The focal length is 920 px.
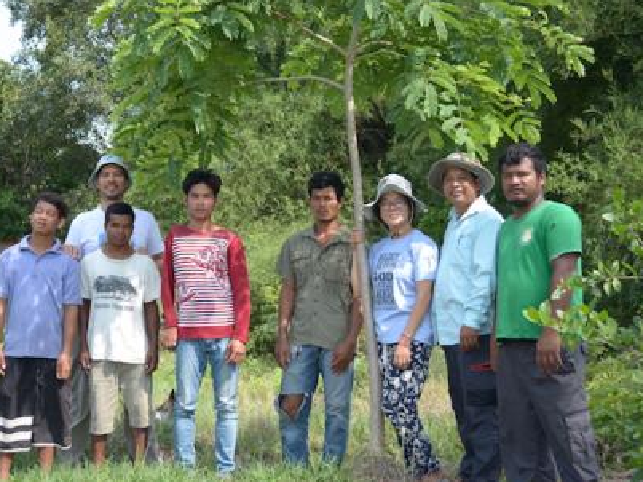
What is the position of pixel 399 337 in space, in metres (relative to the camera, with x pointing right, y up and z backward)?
(0.47, -0.58, -5.63)

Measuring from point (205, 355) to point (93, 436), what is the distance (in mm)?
890

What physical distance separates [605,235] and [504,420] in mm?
6469

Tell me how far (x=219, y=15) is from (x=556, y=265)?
2.32 metres

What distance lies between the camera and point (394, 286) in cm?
567

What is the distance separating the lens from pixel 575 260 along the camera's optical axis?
4672 mm

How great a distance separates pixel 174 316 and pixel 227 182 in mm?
11433

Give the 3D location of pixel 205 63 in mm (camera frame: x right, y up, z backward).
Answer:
(-714, 1093, -5573)

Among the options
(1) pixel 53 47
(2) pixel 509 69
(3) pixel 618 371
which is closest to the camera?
(2) pixel 509 69

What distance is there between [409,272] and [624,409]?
55.6 inches

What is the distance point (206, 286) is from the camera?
5804 mm

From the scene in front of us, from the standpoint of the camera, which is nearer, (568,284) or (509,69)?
(568,284)

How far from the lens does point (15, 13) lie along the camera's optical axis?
21.3m

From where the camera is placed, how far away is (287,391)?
19.1 feet

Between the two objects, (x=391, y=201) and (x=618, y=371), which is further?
(x=618, y=371)

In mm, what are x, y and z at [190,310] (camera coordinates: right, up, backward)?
(-825, -438, -5767)

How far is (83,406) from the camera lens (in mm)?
6120

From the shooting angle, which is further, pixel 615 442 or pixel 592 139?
pixel 592 139

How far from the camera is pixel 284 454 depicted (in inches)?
236

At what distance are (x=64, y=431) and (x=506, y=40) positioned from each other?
366 cm

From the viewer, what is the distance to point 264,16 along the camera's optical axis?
225 inches

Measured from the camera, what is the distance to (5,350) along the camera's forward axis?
18.7ft

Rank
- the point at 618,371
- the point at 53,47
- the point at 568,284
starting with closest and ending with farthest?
the point at 568,284 < the point at 618,371 < the point at 53,47
